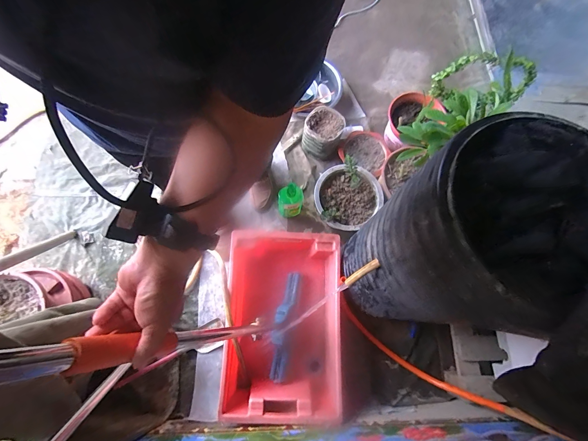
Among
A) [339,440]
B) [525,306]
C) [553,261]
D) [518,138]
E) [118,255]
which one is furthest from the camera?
[118,255]

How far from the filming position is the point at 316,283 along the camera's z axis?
1.088m

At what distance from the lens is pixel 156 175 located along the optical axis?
1.024 feet

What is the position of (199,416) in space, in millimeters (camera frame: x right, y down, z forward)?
(-316, 662, 935)

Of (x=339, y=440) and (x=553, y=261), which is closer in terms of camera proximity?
(x=553, y=261)

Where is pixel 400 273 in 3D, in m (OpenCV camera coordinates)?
(0.205, 0.103, 0.534)

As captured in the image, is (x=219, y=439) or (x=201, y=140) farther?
(x=219, y=439)

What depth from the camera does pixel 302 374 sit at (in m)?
0.937

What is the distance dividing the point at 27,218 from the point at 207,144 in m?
1.277

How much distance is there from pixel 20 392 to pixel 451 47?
2160 mm

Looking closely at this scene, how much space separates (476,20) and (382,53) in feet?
1.976

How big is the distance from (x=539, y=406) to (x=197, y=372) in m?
1.004

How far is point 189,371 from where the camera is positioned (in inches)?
40.13

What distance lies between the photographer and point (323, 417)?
0.833m

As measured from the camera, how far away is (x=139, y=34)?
11.14 inches

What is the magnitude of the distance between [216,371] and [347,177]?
0.882 metres

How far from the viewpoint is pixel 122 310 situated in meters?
0.350

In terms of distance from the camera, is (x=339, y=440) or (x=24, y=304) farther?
(x=24, y=304)

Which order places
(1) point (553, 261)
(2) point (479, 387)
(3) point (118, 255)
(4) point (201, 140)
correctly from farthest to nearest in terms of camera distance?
(3) point (118, 255)
(2) point (479, 387)
(1) point (553, 261)
(4) point (201, 140)

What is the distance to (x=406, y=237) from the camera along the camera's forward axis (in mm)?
483

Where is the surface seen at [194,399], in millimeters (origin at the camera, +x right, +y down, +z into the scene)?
(-348, 626, 970)

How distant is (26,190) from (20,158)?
0.613ft

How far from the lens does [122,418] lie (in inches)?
34.74
